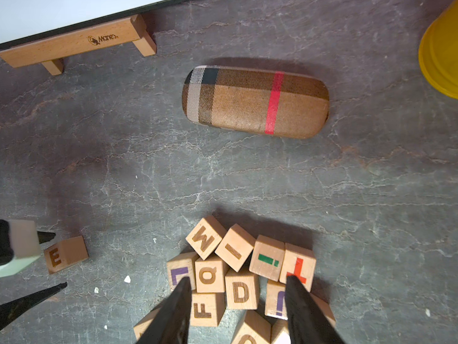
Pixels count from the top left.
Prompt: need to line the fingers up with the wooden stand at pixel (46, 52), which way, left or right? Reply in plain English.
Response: The wooden stand at pixel (46, 52) lies to the gripper's left.

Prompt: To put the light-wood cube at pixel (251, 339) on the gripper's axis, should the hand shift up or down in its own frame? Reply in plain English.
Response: In the gripper's own frame, pointing straight at the light-wood cube at pixel (251, 339) requires the gripper to move down.

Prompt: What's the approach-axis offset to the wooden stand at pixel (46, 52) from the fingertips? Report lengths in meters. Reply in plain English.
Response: The gripper's remaining advance to be level with the wooden stand at pixel (46, 52) is 0.229 m.

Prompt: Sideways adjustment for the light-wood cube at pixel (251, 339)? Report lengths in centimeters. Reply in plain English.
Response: Centering the tool tip on the light-wood cube at pixel (251, 339) calls for a sideways translation of 1.3 cm right.

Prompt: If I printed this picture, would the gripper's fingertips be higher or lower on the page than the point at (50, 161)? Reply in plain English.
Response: The gripper's fingertips are lower in the picture.

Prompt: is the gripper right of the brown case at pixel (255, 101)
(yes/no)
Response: no

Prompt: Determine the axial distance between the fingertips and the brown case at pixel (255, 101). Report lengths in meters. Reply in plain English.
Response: Ignoring sideways offset, the brown case at pixel (255, 101) is ahead of the fingertips along the tool axis by 0.160 m.

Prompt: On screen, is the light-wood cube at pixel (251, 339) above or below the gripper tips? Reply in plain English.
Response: In the photo, the light-wood cube at pixel (251, 339) is below the gripper tips.

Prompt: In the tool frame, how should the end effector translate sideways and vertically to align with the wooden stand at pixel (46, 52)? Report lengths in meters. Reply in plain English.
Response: The in-plane displacement from the gripper axis to the wooden stand at pixel (46, 52) amounts to 0.239 m left and 0.097 m up.

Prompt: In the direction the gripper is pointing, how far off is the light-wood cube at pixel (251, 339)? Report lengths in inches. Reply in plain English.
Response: The along-axis distance from the fingertips to the light-wood cube at pixel (251, 339) works out to 2.0 in.

